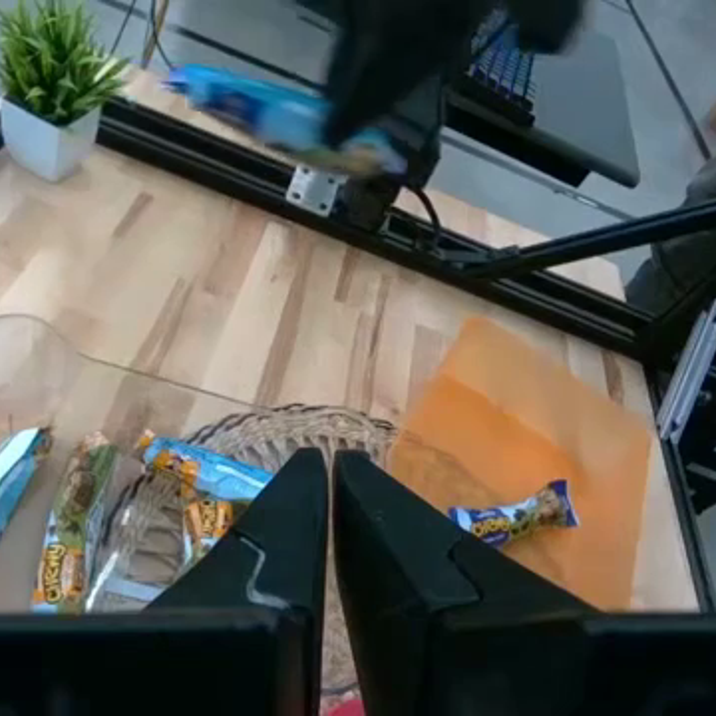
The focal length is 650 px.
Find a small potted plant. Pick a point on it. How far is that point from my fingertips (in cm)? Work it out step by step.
Where the fingertips would meet: at (329, 477), depth ≈ 11.0 cm
Small potted plant: at (58, 76), depth ≈ 53.9 cm
Ahead = object depth - fingertip depth = 53.9 - 11.0 = 42.9 cm
Right of the fingertips ≈ -18.8 cm
Down from the fingertips ≈ -26.1 cm
Total distance = √(ahead² + right² + down²) = √(42.9² + (-18.8)² + (-26.1)²) = 53.6 cm
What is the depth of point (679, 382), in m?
0.652
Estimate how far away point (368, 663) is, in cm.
8.1
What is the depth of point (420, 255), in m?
0.692
